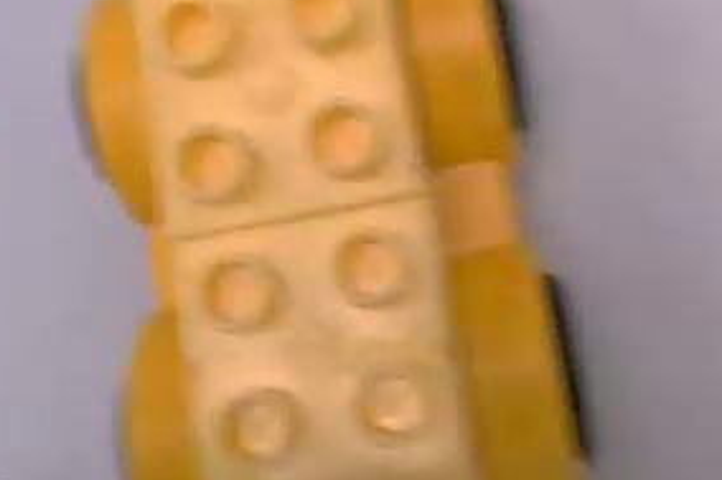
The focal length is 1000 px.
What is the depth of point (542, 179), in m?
0.16
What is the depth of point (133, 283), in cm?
15.8
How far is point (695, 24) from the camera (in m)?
0.16
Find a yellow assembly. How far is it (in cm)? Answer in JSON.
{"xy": [349, 415], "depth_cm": 11.5}
